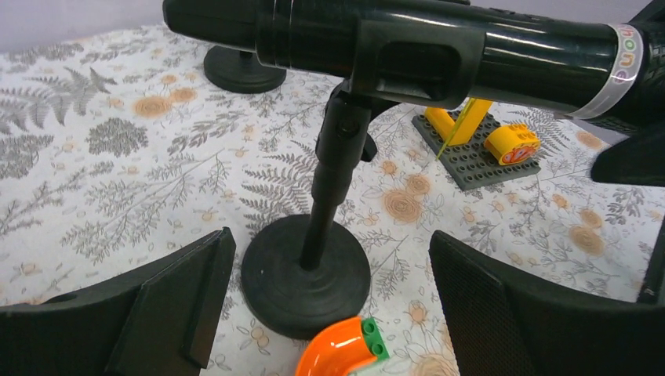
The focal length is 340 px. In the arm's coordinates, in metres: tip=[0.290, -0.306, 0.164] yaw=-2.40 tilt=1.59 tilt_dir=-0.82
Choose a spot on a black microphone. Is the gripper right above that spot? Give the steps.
Black microphone: at (428, 52)
Where the gripper would land: (299, 341)
Gap right in the image ~ 0.024 m
Gap up in the image ~ 0.031 m
Image right, in the arm's axes = (cos(yaw), sin(yaw)) = (cos(-2.40), sin(-2.40)) = (-0.737, -0.675)
Image up, in the arm's axes = (-sin(yaw), cos(yaw)) = (0.675, -0.737)
Move = gap right * image right + gap up * image up = 0.024 * (-0.737, -0.675) + 0.031 * (0.675, -0.737) = (0.003, -0.039) m
Goal = tip + move = (0.290, -0.306) + (0.003, -0.039) = (0.293, -0.345) m
Distance to move = sqrt(0.003**2 + (-0.039)**2) = 0.039 m
Lined up (within 0.02 m)? 0.039 >= 0.02, so no
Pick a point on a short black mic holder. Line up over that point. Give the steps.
Short black mic holder: at (306, 277)
Where the gripper would land: (299, 341)
Gap right in the image ~ 0.002 m
Gap up in the image ~ 0.045 m
Image right, in the arm's axes = (cos(yaw), sin(yaw)) = (cos(-2.40), sin(-2.40)) = (-0.737, -0.675)
Image up, in the arm's axes = (-sin(yaw), cos(yaw)) = (0.675, -0.737)
Move = gap right * image right + gap up * image up = 0.002 * (-0.737, -0.675) + 0.045 * (0.675, -0.737) = (0.029, -0.035) m
Goal = tip + move = (0.290, -0.306) + (0.029, -0.035) = (0.319, -0.341) m
Distance to move = sqrt(0.029**2 + (-0.035)**2) = 0.045 m
Lined up already (within 0.02 m)? 0.045 >= 0.02, so no
